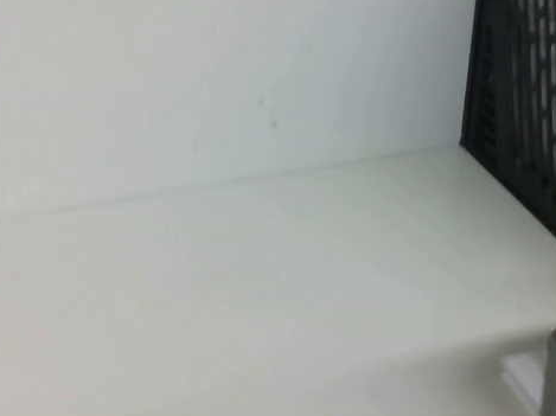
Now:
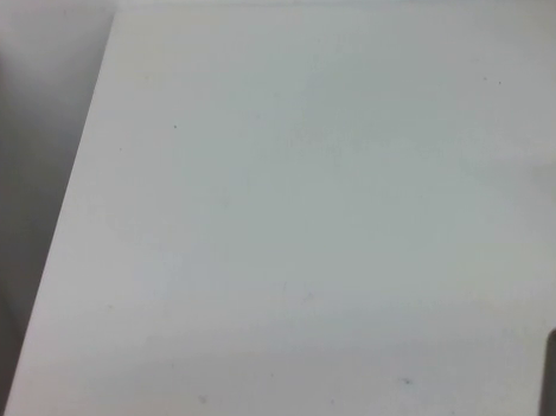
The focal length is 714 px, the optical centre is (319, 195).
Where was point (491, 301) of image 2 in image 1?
out of view
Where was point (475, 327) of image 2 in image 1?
out of view
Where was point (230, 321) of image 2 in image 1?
out of view
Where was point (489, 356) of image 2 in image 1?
out of view
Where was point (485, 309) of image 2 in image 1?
out of view
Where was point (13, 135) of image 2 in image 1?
out of view
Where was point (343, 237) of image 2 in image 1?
out of view
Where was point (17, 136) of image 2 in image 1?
out of view
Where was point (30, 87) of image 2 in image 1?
out of view
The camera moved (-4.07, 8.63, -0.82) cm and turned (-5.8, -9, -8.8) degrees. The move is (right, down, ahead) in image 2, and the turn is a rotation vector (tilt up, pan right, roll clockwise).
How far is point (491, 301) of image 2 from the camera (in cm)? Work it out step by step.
Same point in image 1: out of view, so can't triangulate
Estimated depth ≈ 34.0 cm
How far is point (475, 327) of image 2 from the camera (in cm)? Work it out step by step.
Same point in image 1: out of view, so can't triangulate
Estimated depth ≈ 32.8 cm
